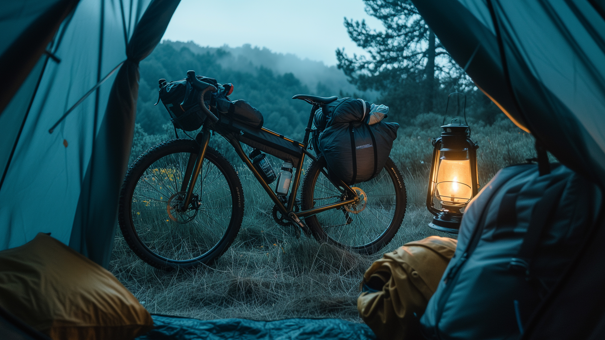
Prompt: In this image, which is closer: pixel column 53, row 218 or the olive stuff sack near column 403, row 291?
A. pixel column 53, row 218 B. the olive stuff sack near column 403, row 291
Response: B

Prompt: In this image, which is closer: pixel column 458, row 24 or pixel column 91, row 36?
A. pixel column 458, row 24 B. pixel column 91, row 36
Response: A

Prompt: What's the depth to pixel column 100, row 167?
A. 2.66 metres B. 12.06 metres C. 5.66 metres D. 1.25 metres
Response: D

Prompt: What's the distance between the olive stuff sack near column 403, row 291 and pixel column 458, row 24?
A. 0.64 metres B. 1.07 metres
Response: A

